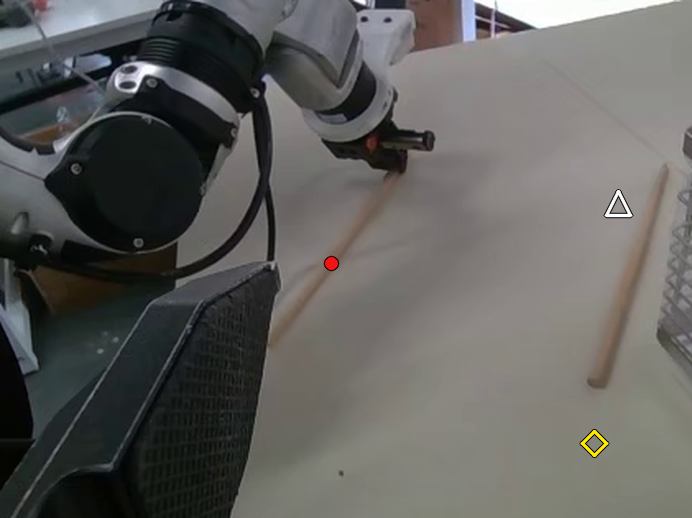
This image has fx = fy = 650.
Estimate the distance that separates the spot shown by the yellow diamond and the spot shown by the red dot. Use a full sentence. In the real scene, the spot shown by the yellow diamond and the spot shown by the red dot are separated by 211 mm, point to point.
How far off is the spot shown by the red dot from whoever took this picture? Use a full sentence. Measured from the camera, the spot shown by the red dot is 450 mm away.
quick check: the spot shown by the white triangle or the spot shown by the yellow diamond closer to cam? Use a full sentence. Comparing the spot shown by the white triangle with the spot shown by the yellow diamond, the nearer to the camera is the spot shown by the yellow diamond.
